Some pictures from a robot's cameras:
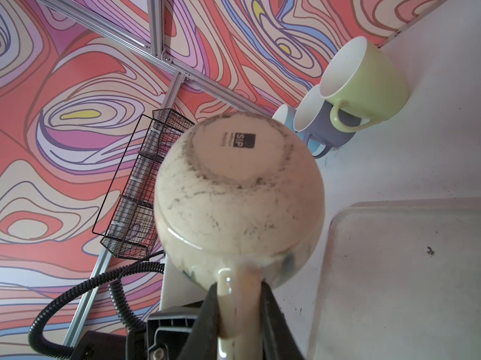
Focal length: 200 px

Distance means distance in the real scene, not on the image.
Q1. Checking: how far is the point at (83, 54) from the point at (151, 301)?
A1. The Euclidean distance from the point at (83, 54) to the point at (151, 301) measures 730 mm.

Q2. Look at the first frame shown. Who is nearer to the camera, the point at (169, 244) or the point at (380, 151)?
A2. Of the point at (380, 151) and the point at (169, 244), the one nearer the lens is the point at (169, 244).

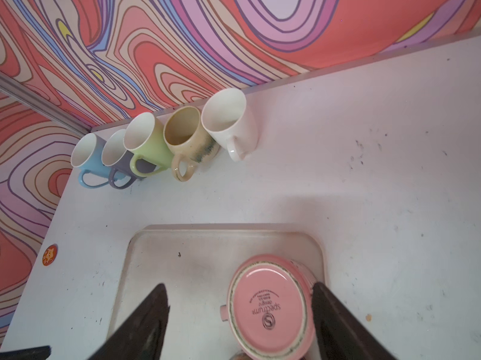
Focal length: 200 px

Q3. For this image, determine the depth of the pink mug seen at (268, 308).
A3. In this image, the depth of the pink mug seen at (268, 308) is roughly 189 mm.

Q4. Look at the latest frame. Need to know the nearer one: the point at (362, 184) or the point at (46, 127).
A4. Between the point at (362, 184) and the point at (46, 127), the one more in the foreground is the point at (362, 184).

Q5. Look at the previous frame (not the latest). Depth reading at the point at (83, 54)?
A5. The point at (83, 54) appears at a camera distance of 597 mm.

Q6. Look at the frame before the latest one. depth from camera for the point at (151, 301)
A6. Along the camera's viewing axis, the point at (151, 301) is 604 mm out.

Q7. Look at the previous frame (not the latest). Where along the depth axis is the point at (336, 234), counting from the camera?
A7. The z-distance from the camera to the point at (336, 234) is 325 mm.

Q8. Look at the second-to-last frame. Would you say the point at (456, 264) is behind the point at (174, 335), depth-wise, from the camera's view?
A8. Yes

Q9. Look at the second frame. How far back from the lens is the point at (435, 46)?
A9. The distance from the camera to the point at (435, 46) comes out to 334 mm.

